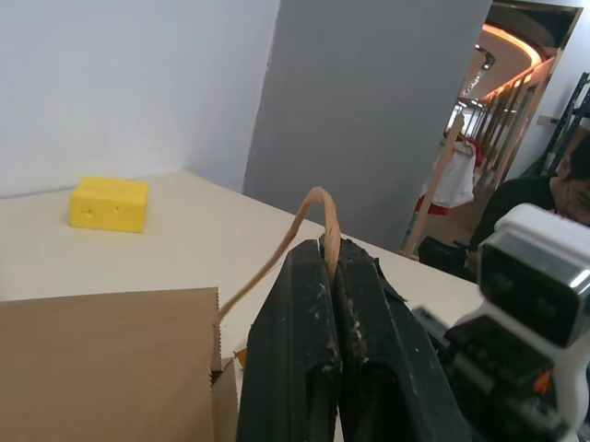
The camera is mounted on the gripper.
Q1. Guess how far point (486, 331) is from the lens. Give it in metres. Round it. Tell me briefly.
A1. Its depth is about 0.17 m.

Q2. Find the real distance, not the image one, between point (367, 268) and point (524, 374). Give it in metres. Round it. Tell me briefly.
A2. That's roughly 0.13 m.

Q3. At what distance from the camera does point (549, 345) appear, in metres? Round it. Tell me briefly.
A3. Approximately 0.15 m.

Q4. Estimate how far from the lens point (513, 354) is. Give it in metres. Round it. Tell me briefly.
A4. I'd estimate 0.16 m.

Q5. What is the depth separation between point (367, 268) and point (524, 374), the farther of the two, in metres? Round it. Tell me briefly.
A5. 0.08 m more distance.

Q6. distance from camera to point (252, 334), in metres? Round it. Tell me briefly.
A6. About 0.07 m from the camera.

